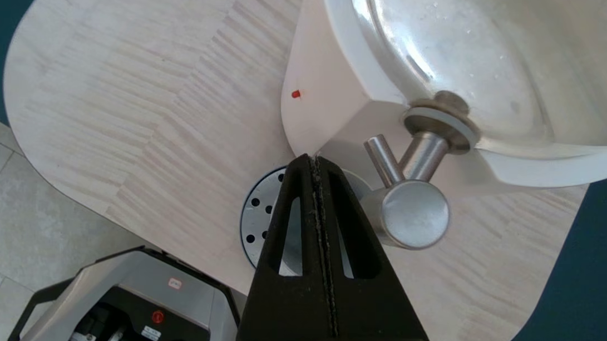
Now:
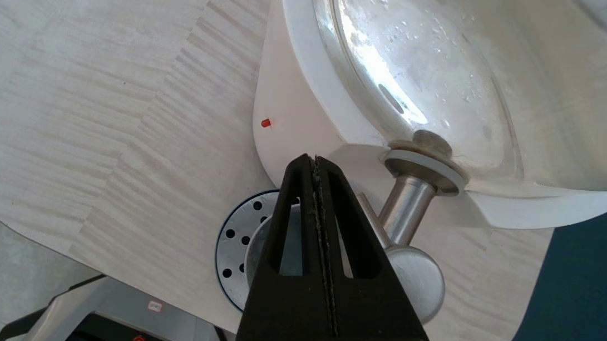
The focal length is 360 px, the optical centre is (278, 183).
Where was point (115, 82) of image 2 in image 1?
[155, 58]
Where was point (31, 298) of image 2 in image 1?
[59, 270]
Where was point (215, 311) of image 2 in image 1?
[236, 277]
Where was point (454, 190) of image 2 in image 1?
[467, 147]
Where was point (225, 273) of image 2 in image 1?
[249, 239]
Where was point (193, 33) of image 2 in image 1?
[229, 15]
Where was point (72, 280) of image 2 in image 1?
[97, 254]
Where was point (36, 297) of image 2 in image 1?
[64, 270]
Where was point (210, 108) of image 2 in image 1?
[242, 86]
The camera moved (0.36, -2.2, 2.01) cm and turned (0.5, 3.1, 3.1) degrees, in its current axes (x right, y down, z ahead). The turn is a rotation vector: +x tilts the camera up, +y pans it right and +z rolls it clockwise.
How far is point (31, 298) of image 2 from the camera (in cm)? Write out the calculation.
Same point in image 1: (59, 270)
Lens distortion: small
Without the rotation = (59, 270) rotated by (-0.5, -3.1, -3.1) degrees = (36, 289)
Shift in y = 289 - 298 = -9 px, too small to triangulate
Estimated depth: about 105.4 cm
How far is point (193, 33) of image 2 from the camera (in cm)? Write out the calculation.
Same point in image 1: (229, 15)
Lens distortion: small
Without the rotation = (229, 15) rotated by (-0.5, -3.1, -3.1) degrees = (200, 21)
Shift in y = 21 - 33 = -12 px
Pixels from centre = 21 - 183 = -162 px
Depth = (focal length * move down - pixels from centre * move ahead) / shift = (360 * (-2.2) - (-162) * 2.01) / (-12) = (-792 - (-325.62)) / (-12) = -466.38 / (-12) = 38.9 cm
